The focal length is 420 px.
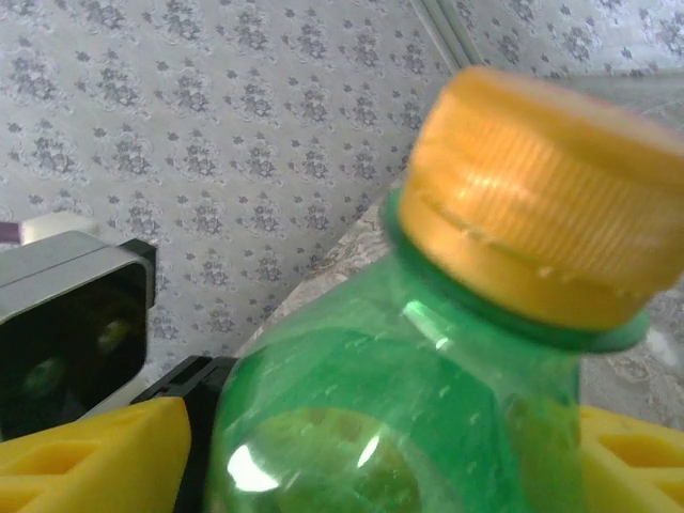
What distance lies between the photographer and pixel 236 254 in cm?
64.7

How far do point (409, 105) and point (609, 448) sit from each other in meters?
0.678

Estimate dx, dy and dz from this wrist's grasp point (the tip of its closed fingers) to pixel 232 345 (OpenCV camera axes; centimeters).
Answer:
(-18.7, 11.3, 60.4)

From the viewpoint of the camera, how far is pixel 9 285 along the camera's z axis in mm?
89

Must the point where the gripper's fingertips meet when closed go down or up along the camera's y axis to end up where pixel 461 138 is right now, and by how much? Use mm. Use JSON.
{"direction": "up", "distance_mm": 51}

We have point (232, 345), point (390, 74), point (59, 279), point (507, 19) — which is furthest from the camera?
point (232, 345)

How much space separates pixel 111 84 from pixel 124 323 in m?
0.500

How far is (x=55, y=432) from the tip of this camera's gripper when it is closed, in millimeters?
56

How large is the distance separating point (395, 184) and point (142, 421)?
2.194ft

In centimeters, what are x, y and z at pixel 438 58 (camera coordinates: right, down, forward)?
(15.5, -32.3, 67.5)

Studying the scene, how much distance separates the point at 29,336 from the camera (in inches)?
3.55

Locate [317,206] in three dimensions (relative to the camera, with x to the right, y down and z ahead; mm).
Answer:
(-41, -81, 677)

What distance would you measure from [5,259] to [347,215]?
62.0cm

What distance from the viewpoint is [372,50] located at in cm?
62.6

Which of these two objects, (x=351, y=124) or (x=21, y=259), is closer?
(x=21, y=259)

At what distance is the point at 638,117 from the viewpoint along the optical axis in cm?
42.9

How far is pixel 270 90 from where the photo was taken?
1.918 ft

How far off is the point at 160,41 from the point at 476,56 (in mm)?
471

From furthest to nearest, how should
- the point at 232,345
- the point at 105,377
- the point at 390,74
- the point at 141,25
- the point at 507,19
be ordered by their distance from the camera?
the point at 232,345 → the point at 390,74 → the point at 507,19 → the point at 141,25 → the point at 105,377

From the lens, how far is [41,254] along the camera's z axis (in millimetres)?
99

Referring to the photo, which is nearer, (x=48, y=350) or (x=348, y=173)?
(x=48, y=350)

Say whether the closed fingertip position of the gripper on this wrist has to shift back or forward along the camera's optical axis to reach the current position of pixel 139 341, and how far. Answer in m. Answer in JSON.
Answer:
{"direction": "forward", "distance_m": 0.034}

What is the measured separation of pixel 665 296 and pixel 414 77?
1.627ft

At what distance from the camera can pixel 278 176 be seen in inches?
24.91

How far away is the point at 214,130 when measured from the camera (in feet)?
1.876

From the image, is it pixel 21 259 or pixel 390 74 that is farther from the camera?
pixel 390 74

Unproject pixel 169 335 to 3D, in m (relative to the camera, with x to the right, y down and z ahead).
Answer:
(-0.270, 0.121, 0.645)
